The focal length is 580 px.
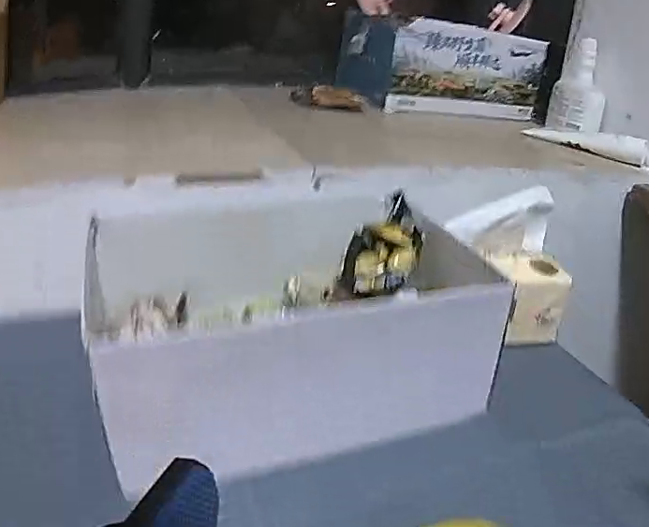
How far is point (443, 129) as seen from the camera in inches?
32.20

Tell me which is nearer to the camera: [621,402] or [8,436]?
[8,436]

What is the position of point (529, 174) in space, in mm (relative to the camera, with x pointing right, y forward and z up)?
(245, 663, 111)

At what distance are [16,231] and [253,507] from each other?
1.114 feet

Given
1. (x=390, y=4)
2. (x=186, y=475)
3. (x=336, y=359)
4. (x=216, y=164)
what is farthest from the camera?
(x=390, y=4)

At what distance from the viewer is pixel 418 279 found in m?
0.505

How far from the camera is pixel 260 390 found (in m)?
0.339

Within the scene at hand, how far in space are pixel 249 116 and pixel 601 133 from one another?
1.853 feet

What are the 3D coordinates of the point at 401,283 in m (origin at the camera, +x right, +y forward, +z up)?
(0.060, 0.452, -0.016)

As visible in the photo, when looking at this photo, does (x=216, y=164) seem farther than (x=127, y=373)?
Yes

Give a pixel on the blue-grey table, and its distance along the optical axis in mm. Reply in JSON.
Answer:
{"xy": [563, 472], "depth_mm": 374}

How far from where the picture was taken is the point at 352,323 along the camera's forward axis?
342mm

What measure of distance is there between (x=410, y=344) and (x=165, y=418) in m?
0.162

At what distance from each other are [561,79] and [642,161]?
0.703 feet

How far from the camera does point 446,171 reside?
2.047 ft

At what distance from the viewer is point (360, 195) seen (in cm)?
54.6

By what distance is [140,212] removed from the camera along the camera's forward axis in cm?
47.3

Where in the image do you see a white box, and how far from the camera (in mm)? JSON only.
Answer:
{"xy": [301, 369], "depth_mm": 344}

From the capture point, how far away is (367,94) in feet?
3.098
